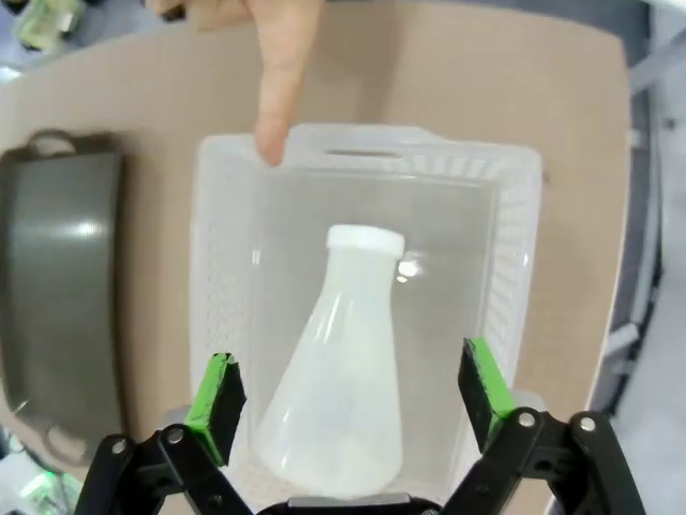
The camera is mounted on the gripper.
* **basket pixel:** (364, 138)
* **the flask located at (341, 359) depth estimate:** 0.237 m
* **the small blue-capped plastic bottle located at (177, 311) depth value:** not in this picture
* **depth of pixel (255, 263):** 0.314 m
